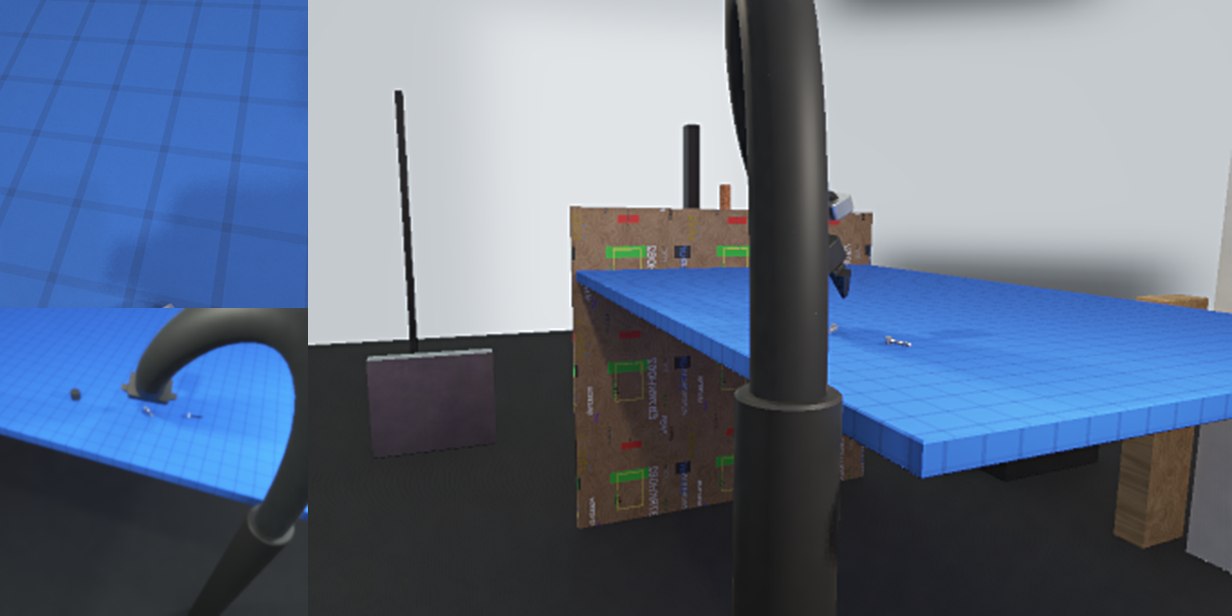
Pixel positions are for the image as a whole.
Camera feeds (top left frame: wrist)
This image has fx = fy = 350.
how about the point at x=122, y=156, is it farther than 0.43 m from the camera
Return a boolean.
false
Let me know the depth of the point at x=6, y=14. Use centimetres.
Somewhere near 27.0 cm.
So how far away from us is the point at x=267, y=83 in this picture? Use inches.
Close to 8.1 in.
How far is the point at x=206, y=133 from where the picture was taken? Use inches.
The point at x=206, y=133 sits about 7.6 in away.
